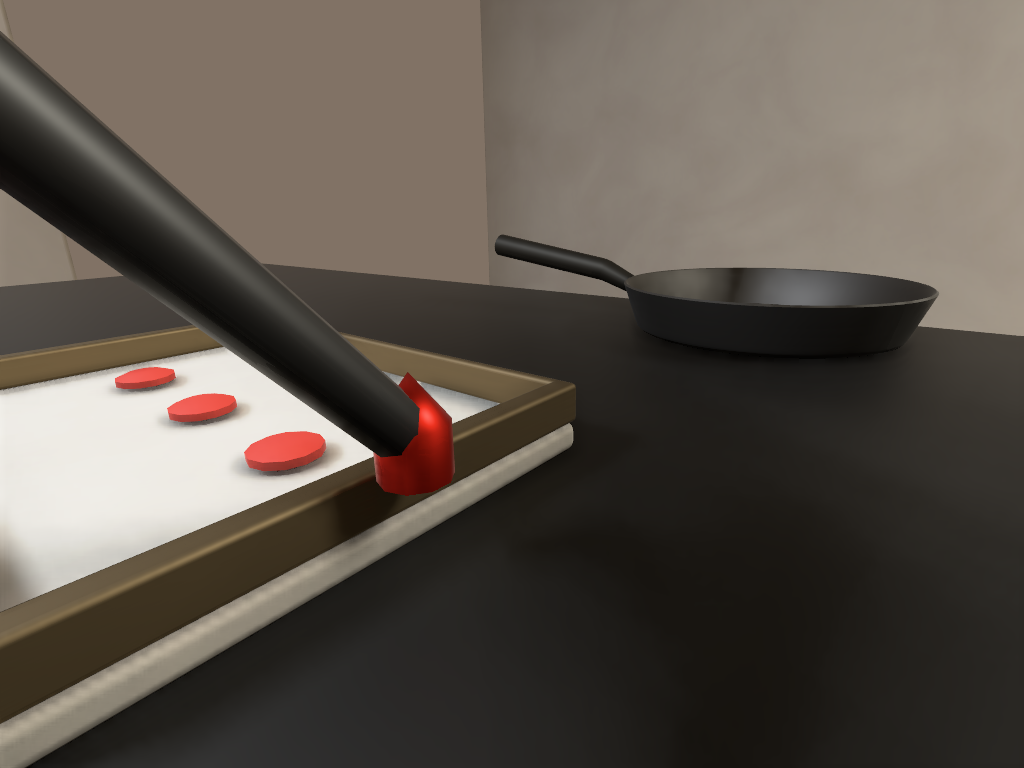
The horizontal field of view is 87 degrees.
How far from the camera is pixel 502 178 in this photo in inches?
102.53

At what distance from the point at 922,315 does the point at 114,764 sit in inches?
16.70

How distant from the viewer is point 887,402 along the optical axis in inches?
10.30

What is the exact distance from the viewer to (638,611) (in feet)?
0.428

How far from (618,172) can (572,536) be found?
2288 mm

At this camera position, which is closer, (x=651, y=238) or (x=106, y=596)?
(x=106, y=596)

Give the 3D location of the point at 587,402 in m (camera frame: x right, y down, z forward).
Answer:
(0.038, 0.009, 0.270)

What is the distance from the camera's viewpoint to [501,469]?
184 millimetres

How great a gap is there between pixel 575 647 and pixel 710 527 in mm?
65

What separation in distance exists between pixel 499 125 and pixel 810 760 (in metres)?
2.761

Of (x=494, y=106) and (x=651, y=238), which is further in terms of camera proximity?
(x=494, y=106)

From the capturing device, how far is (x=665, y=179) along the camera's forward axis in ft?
6.887

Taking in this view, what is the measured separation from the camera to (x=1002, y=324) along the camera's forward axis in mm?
1572

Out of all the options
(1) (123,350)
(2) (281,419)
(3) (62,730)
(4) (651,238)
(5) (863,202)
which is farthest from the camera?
(4) (651,238)

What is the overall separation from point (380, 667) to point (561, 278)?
2.488 meters

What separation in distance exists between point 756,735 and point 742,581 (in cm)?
4.5

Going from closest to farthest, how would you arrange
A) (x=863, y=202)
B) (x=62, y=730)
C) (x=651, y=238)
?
(x=62, y=730) < (x=863, y=202) < (x=651, y=238)

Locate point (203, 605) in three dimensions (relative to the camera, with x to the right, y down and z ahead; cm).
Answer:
(-6.4, 4.6, 11.3)

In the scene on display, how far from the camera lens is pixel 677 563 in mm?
148

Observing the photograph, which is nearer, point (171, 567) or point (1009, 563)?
point (171, 567)

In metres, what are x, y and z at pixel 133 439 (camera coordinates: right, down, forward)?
(-0.145, 0.021, 0.207)

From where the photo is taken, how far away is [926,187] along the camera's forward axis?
160.5 cm

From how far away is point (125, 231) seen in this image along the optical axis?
0.077 m
